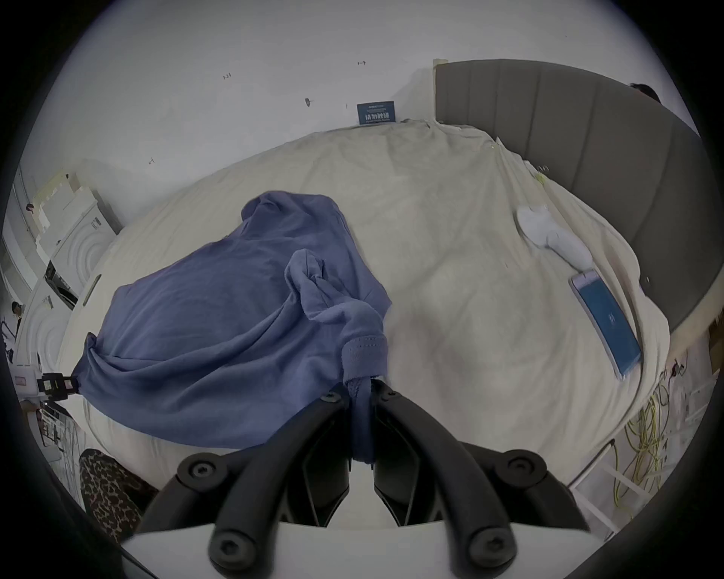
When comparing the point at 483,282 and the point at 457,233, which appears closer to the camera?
the point at 483,282

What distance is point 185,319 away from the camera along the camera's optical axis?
21.8cm

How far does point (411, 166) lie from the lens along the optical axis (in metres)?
0.383

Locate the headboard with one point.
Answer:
[579, 129]

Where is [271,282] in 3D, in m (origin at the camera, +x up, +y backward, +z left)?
(0.010, -0.240, 0.108)

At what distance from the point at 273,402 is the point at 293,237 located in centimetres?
21.2

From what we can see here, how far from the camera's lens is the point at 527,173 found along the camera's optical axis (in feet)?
1.023

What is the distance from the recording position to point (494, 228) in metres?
0.251

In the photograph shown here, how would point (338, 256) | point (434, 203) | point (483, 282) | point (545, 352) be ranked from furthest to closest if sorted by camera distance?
1. point (434, 203)
2. point (338, 256)
3. point (483, 282)
4. point (545, 352)

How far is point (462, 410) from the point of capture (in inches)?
5.81

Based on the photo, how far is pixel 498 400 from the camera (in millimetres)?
145

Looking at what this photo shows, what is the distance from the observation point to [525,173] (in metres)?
0.314

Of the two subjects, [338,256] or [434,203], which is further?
[434,203]

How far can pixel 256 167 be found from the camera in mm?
592

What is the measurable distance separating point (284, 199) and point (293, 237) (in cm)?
9.8

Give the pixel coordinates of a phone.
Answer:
(605, 322)

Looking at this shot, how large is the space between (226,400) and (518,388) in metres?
0.270

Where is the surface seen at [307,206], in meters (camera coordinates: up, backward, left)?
(0.132, -0.313, 0.086)

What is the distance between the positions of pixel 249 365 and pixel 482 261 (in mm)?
274
